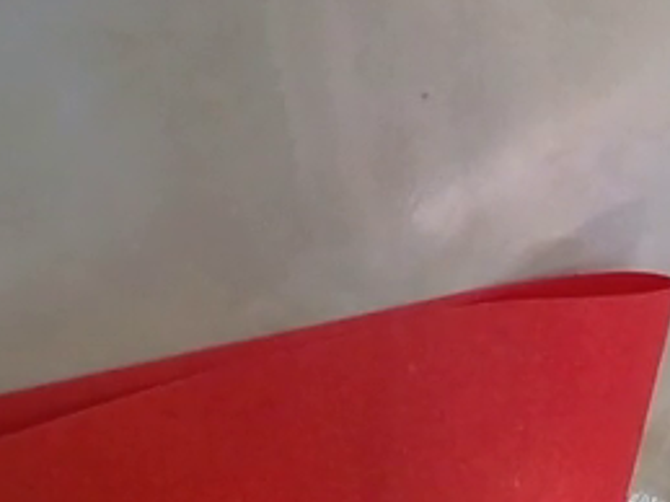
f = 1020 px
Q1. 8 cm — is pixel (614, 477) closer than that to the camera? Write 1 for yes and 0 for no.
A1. 0

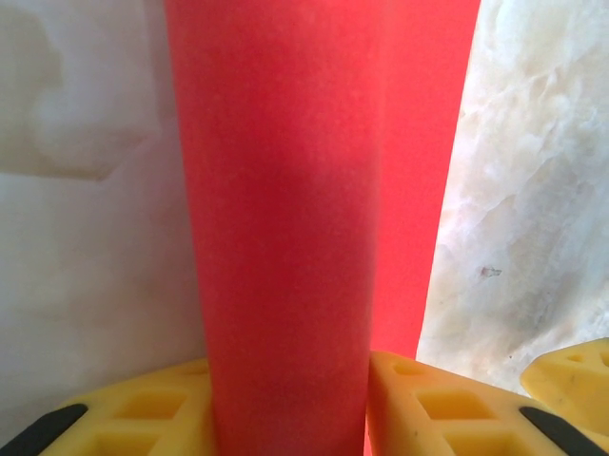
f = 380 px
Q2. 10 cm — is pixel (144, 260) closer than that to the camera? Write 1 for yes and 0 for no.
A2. 1

